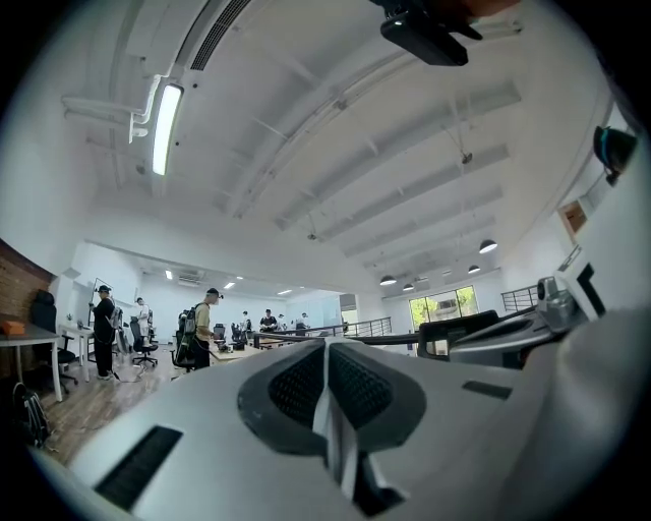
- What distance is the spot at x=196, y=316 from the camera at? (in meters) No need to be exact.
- I'd say 1.8 metres.
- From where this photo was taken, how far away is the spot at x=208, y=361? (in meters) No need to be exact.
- Depth: 1.8 metres.
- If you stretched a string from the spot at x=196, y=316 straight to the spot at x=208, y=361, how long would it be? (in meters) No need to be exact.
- About 0.7 metres, straight-line.
